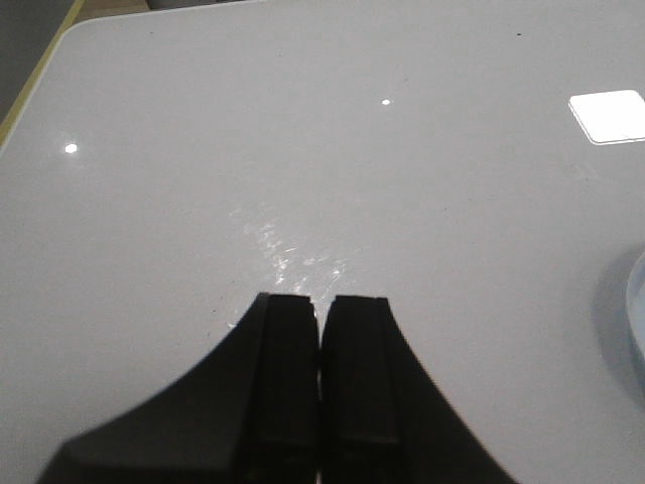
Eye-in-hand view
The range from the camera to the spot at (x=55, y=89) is 25.5 inches.
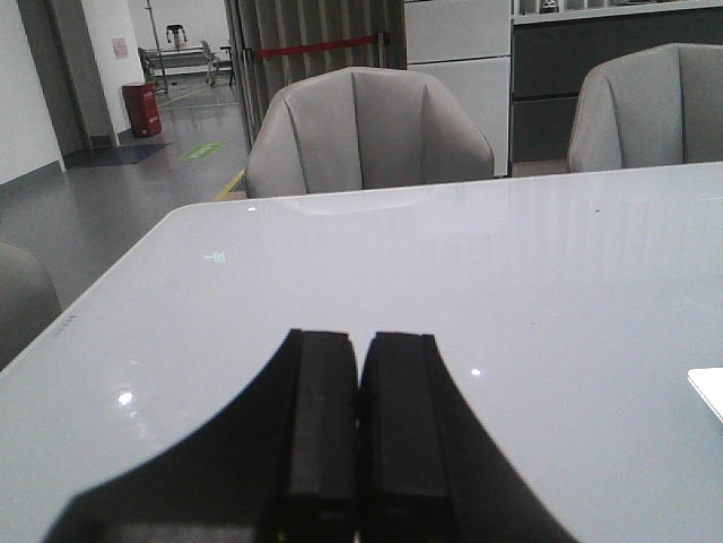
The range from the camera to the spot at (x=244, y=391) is 3.6 inches.
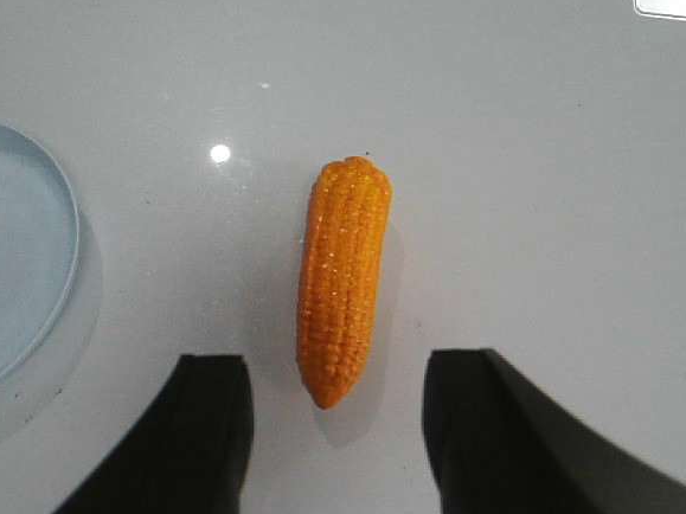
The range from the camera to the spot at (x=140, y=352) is 12.8 inches.
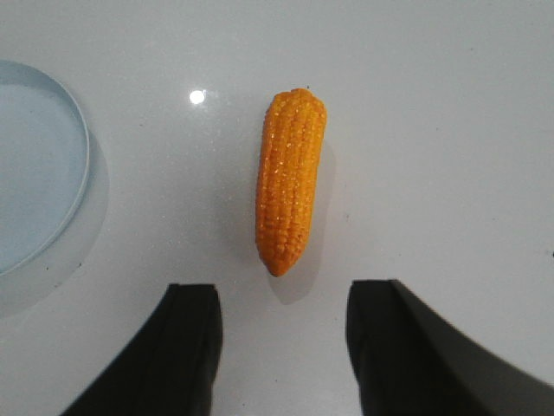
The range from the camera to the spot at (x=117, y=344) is 11.7 inches.
